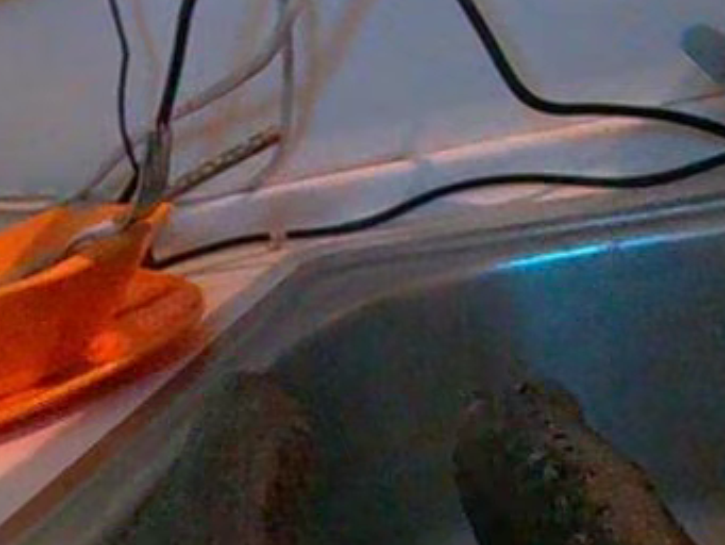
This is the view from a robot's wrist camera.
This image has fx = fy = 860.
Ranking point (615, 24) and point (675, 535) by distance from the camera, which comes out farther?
It's point (615, 24).
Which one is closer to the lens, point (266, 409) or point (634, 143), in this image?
Point (266, 409) is nearer the lens.
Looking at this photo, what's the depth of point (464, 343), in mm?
About 411 millimeters.
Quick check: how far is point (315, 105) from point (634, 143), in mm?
Close to 180 millimeters.
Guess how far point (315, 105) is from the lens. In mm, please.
Maybe 507 millimeters.
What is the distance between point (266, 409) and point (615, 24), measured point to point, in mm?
It comes to 402 millimeters.
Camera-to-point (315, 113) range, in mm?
Roughly 509 millimeters from the viewpoint.
